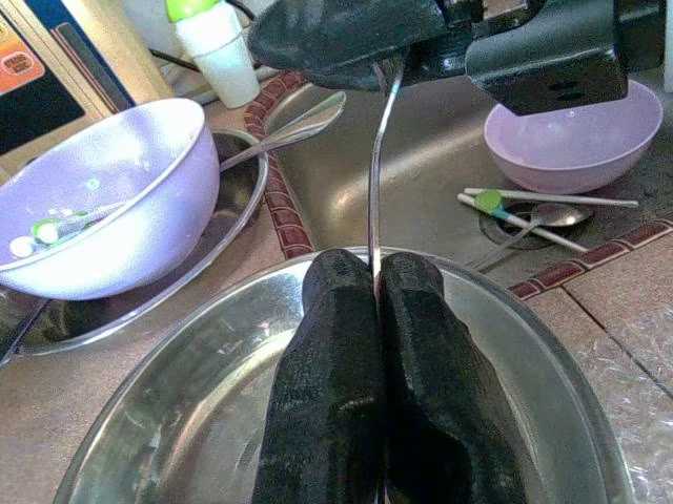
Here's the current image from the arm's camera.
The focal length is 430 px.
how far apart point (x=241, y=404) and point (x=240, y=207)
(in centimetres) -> ~11.5 centimeters.
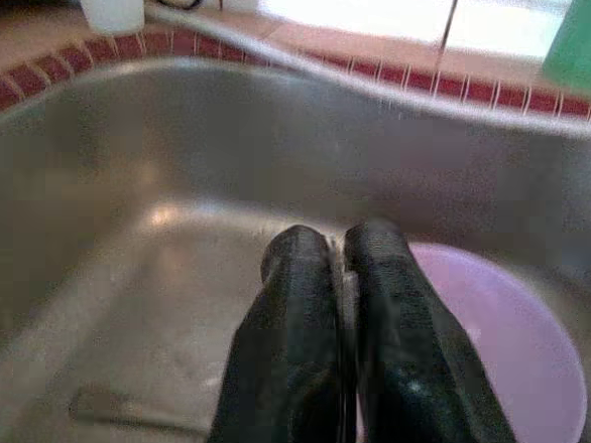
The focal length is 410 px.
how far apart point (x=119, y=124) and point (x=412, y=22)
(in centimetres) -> ~21.8 centimeters.
